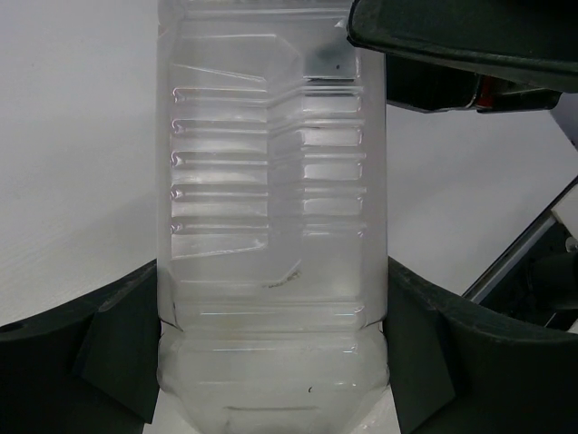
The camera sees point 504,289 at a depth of 16.3in.
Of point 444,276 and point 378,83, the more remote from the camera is point 444,276.
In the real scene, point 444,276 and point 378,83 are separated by 12.9in, point to point.
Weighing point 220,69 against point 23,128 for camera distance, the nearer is point 220,69.
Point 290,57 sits 4.5in from the camera.
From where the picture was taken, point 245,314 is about 4.4in away.
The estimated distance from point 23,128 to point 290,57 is 11.1in.
